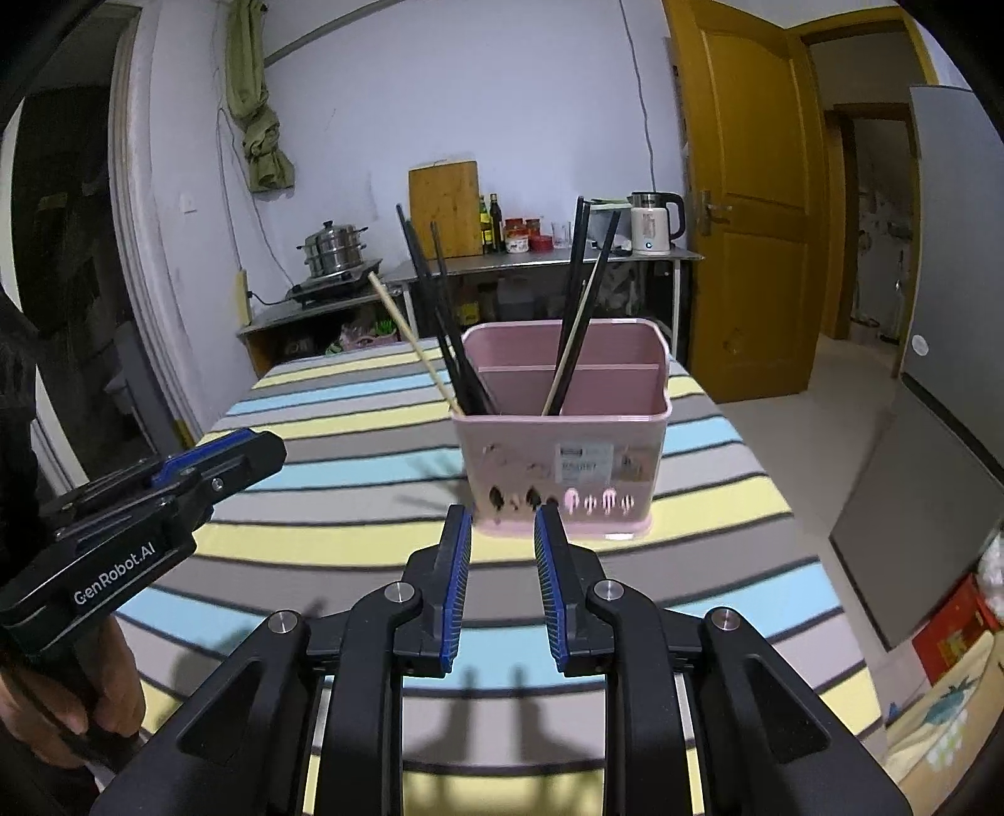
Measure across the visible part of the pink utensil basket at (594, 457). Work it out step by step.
Actual span ≈ 13.8 cm
Opposite edges: (455, 428), (665, 428)
Span in the image = 665 - 455 = 210 px
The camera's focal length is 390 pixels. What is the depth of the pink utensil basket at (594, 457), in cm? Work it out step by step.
Distance = focal length * actual span / span in the image = 390 * 13.8 / 210 = 25.6 cm
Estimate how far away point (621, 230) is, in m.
1.392
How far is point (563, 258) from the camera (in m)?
1.312
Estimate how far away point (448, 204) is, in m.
1.504
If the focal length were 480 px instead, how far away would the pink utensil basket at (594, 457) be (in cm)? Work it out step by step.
Distance = focal length * actual span / span in the image = 480 * 13.8 / 210 = 31.5 cm
